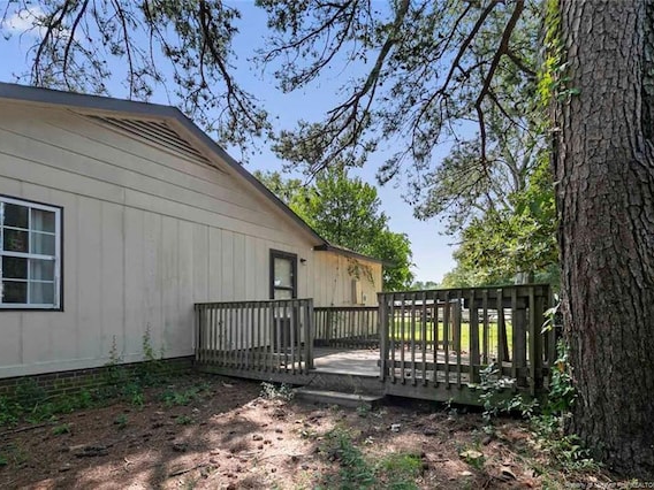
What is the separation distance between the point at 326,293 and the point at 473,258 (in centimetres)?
631

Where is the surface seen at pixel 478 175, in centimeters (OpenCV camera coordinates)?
(381, -176, 1117)

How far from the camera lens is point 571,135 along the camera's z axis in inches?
145

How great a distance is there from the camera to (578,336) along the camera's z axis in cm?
365

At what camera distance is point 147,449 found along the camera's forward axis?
420 cm

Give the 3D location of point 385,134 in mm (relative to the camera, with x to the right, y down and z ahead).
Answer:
(1219, -2333, 9270)

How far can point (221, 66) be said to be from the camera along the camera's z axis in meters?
8.09

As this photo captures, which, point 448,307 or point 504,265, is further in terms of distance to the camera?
point 504,265

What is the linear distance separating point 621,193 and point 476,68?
631 cm

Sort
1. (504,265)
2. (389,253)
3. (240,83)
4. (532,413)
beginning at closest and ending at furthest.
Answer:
(532,413) < (504,265) < (240,83) < (389,253)

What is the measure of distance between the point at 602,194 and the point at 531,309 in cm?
149

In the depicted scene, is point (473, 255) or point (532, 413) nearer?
point (532, 413)

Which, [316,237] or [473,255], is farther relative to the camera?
[316,237]

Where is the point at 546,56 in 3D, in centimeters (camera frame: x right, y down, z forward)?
(204, -175, 413)

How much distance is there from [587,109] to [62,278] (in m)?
6.34

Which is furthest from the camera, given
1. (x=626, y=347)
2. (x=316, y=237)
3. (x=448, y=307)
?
(x=316, y=237)

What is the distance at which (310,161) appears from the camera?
9.14m

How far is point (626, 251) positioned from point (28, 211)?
658cm

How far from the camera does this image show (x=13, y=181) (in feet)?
18.1

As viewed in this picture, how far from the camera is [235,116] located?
8.95 meters

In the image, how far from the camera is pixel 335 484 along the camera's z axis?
329 cm

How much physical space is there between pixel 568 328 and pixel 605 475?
1116 mm

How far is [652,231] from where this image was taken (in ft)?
11.0
